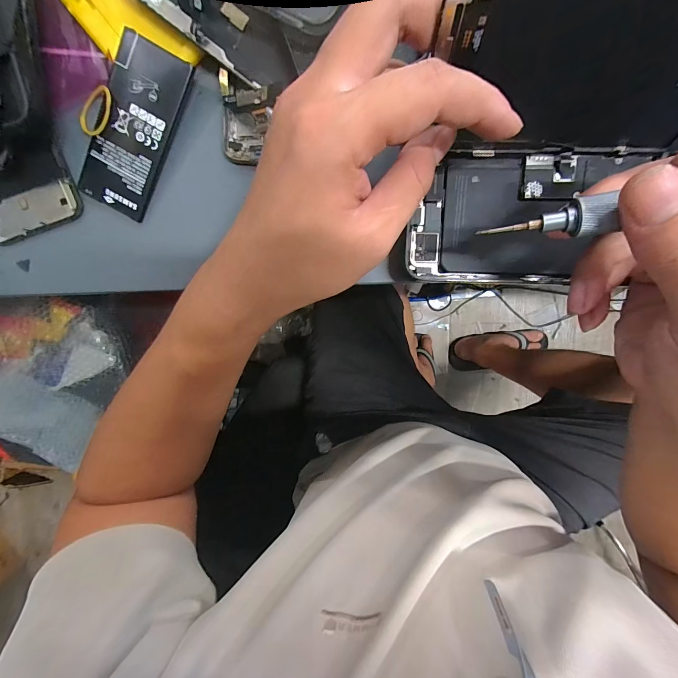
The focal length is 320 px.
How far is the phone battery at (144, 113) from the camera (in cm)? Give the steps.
Endpoints: (154, 43), (98, 202)
Physical span ≈ 10.4 cm
Apparent span = √((154 − 98)² + (202 − 43)²) = 169 px
Distance from the camera = focal length × physical span / apparent span = 320 × 10.4 / 169 = 19.7 cm
